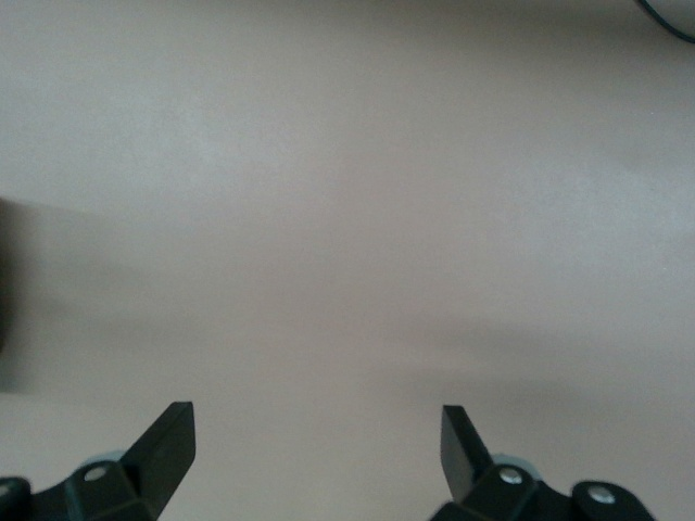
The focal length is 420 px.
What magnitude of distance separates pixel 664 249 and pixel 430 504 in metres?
0.444

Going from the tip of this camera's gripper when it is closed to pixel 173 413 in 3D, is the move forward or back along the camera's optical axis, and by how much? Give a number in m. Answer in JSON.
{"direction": "back", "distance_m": 0.025}

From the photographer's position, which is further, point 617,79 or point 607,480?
point 607,480

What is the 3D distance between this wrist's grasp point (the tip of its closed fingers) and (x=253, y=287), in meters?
0.388

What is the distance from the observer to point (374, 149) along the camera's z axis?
1.682 ft

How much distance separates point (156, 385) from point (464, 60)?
22.25 inches

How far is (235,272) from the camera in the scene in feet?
1.747

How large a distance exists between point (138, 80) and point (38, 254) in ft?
0.843

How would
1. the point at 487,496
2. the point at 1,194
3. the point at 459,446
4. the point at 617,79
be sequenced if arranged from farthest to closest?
the point at 1,194 → the point at 617,79 → the point at 459,446 → the point at 487,496

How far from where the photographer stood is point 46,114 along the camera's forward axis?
518mm

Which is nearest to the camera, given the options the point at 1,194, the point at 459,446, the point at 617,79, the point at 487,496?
the point at 487,496

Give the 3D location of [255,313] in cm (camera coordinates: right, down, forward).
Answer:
(-12.1, 6.5, 53.7)

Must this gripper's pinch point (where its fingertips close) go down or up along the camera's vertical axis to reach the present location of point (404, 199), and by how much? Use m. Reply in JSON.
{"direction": "up", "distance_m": 0.137}

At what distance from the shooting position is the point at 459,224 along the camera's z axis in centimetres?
52.0

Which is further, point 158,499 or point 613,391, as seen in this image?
point 613,391

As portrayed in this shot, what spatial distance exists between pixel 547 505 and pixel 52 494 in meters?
0.122

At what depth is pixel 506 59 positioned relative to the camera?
0.498 metres

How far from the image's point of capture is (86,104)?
515 millimetres

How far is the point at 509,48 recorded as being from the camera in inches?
19.55

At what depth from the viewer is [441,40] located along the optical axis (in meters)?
0.498

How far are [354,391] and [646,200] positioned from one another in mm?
435

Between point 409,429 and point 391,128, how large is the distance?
15.13 inches

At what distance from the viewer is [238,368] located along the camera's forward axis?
0.545 meters

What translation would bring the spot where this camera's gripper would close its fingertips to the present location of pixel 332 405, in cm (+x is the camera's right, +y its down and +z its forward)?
(-1.2, 12.7, 38.4)

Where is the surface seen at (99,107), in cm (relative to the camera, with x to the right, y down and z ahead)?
(-31.1, -19.1, 51.5)

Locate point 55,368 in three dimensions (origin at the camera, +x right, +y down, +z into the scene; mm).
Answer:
(-390, 141, 551)

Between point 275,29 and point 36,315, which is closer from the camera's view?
point 275,29
